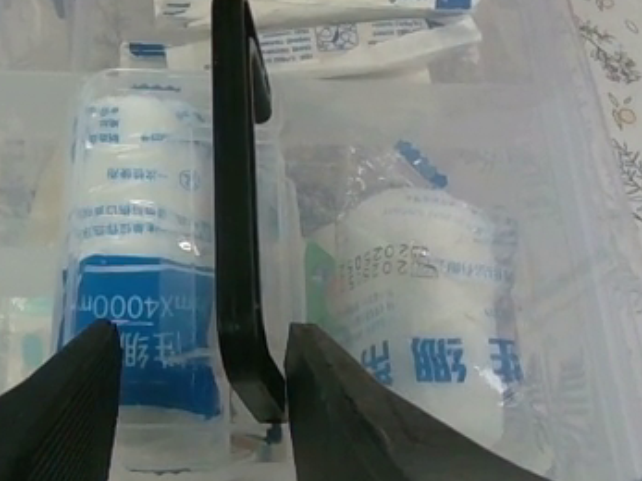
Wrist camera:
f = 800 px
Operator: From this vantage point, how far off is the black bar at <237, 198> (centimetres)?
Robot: 13.4cm
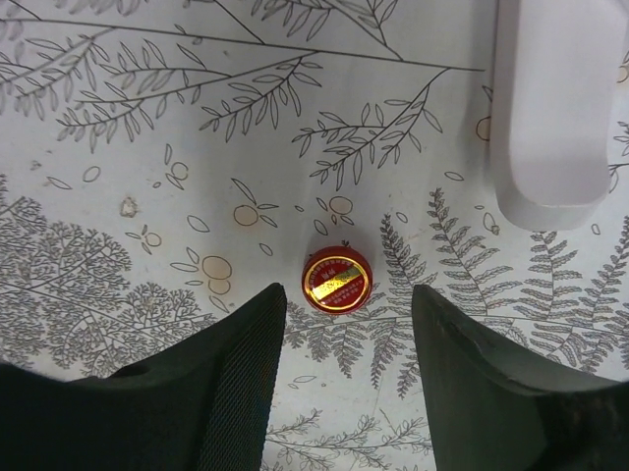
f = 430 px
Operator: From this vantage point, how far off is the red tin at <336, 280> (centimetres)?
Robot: 15.3cm
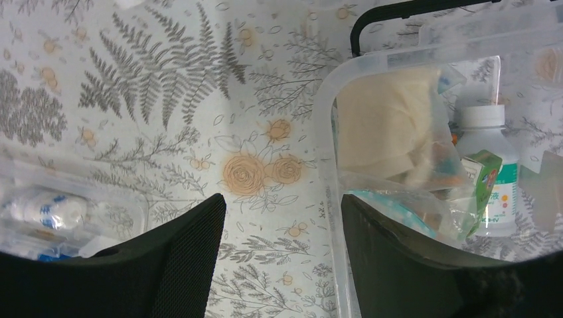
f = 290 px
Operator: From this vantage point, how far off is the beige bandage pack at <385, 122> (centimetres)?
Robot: 20.2cm
